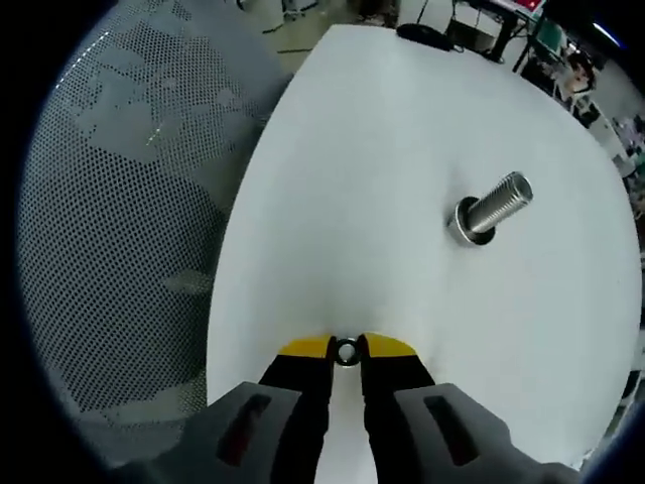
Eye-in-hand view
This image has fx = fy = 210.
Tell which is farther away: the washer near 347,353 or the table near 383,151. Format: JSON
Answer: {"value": "table"}
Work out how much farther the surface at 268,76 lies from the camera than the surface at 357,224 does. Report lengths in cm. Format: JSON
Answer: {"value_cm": 4.5}
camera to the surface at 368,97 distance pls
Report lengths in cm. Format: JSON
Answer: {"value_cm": 18.0}
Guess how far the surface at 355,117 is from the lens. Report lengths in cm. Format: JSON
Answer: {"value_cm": 17.1}
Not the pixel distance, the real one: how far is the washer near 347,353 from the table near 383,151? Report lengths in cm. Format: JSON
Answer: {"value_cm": 15.0}
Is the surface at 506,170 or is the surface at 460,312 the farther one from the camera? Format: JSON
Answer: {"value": "surface at 506,170"}
